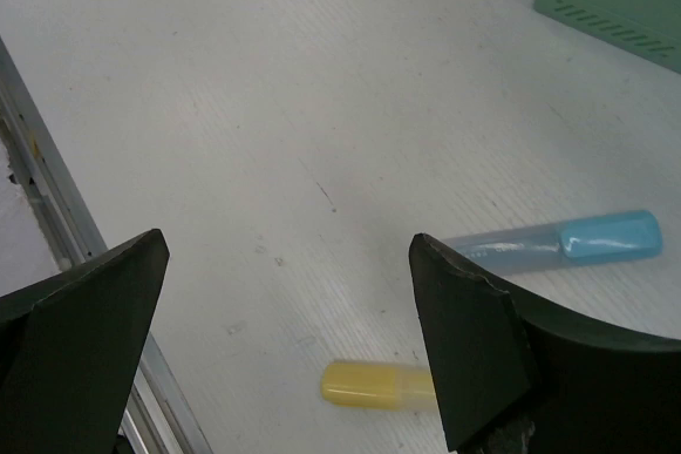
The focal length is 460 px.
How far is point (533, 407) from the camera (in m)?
0.071
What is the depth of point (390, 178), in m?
0.277
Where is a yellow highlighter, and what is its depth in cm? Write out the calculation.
Position in the image: (354, 385)
Endpoints: (378, 407), (381, 363)
Apparent size = sqrt((381 - 378)^2 + (407 - 363)^2) = 44 px
True size: about 2.3 cm
Depth = focal length * true size / apparent size = 460 * 2.3 / 44 = 24.0 cm
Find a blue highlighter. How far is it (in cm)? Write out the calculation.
Position in the image: (627, 236)
Endpoints: (551, 224), (557, 268)
Apparent size = sqrt((557 - 551)^2 + (268 - 224)^2) = 44 px
True size: about 2.3 cm
Depth = focal length * true size / apparent size = 460 * 2.3 / 44 = 24.0 cm
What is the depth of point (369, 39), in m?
0.294
